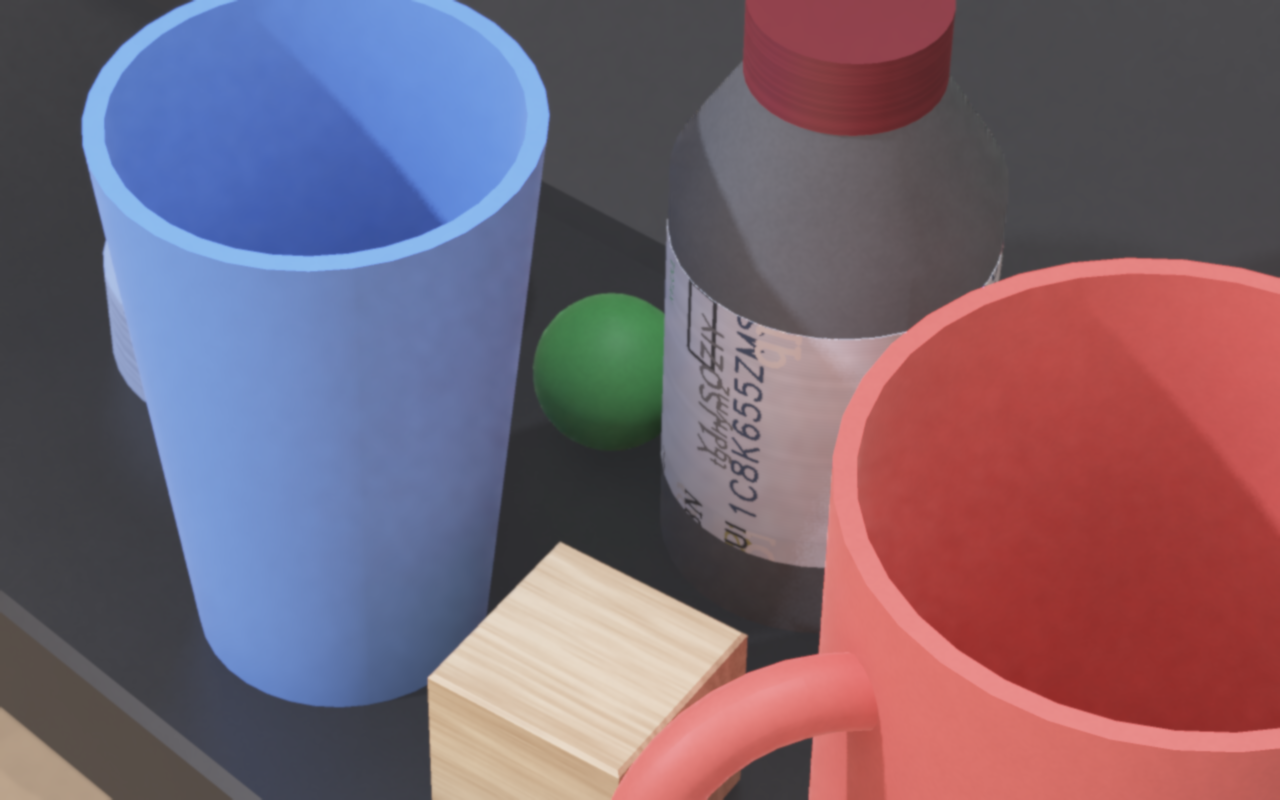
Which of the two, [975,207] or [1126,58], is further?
[1126,58]

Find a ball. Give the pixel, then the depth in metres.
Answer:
(603, 372), 0.597 metres

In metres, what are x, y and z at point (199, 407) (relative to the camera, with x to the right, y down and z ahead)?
(-0.062, 0.001, 0.528)

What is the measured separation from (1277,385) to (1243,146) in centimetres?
16.6

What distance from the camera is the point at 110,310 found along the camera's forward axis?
62.1 centimetres

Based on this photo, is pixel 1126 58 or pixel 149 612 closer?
pixel 149 612

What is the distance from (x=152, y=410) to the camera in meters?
0.545

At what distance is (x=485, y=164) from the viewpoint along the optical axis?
54.8 cm

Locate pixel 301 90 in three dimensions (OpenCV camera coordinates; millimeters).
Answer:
(-50, -46, 554)

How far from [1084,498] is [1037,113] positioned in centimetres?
15.8

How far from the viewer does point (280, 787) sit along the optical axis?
0.562 meters

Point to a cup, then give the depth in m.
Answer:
(327, 361), 0.513 m

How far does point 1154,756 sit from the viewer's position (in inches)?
17.24

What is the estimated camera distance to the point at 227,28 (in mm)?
543

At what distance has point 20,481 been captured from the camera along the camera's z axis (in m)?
0.608

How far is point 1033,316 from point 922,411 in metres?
0.020

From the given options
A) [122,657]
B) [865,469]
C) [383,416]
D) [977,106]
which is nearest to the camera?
[865,469]

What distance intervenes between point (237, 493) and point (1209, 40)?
234mm

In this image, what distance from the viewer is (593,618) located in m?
0.542
